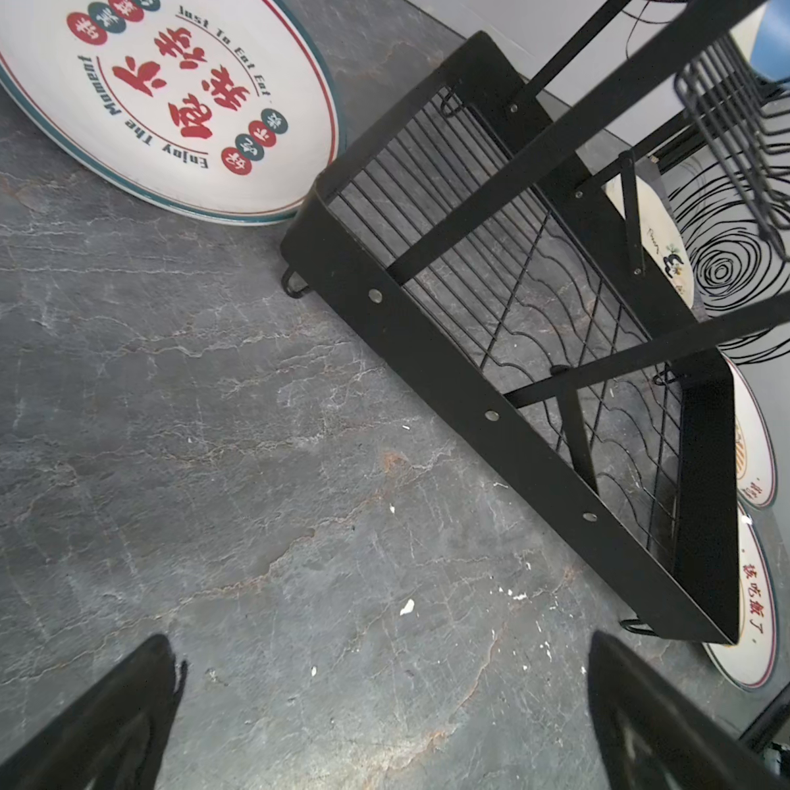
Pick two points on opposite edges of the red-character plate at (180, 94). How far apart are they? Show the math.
True size ≈ 18.4 cm
Opposite edges: (25, 111), (336, 111)
Apparent size = 336 - 25 = 311 px
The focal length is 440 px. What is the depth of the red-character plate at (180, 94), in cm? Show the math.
Distance = focal length · true size / apparent size = 440 · 18.4 / 311 = 26.0 cm
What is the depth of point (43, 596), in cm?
17.7
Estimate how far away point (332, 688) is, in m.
0.228
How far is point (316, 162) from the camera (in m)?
0.298
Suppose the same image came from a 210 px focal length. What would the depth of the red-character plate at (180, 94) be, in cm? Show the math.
Distance = focal length · true size / apparent size = 210 · 18.4 / 311 = 12.4 cm
